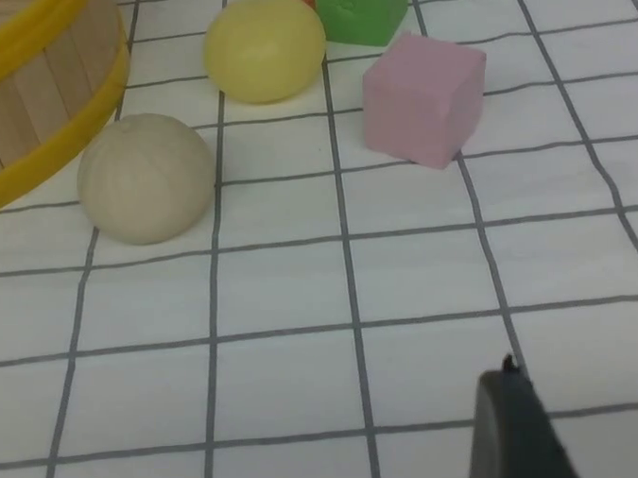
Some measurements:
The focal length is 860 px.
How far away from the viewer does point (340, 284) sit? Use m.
0.318 metres.
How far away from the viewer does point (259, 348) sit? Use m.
0.302 metres.
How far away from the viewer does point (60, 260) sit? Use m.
0.336 metres.
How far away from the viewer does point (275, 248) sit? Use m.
0.335 metres.
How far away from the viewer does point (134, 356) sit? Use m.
0.305 metres.
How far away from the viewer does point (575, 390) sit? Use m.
0.278 metres.
